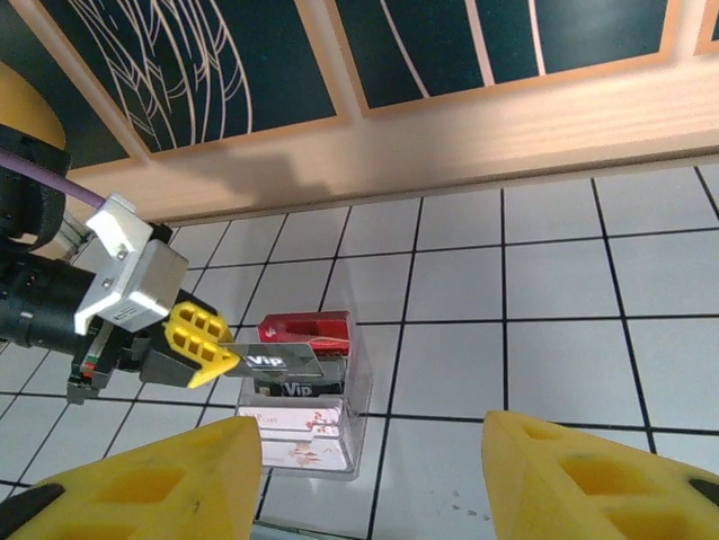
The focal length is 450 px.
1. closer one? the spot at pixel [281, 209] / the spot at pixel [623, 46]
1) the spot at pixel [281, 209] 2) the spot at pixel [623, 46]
2
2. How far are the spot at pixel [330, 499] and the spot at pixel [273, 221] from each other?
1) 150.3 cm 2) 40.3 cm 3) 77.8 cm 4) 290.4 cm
2
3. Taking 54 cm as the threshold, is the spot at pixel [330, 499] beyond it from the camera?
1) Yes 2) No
2
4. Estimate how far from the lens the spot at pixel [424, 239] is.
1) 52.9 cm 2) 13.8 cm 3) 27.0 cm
1
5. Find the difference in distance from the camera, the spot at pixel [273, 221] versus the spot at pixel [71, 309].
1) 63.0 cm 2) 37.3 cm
2
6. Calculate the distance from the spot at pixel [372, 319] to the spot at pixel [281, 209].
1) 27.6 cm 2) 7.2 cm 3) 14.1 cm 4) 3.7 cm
1
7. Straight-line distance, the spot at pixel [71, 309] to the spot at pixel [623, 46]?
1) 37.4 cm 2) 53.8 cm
2
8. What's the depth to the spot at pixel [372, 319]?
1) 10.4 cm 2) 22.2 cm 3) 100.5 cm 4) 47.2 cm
4
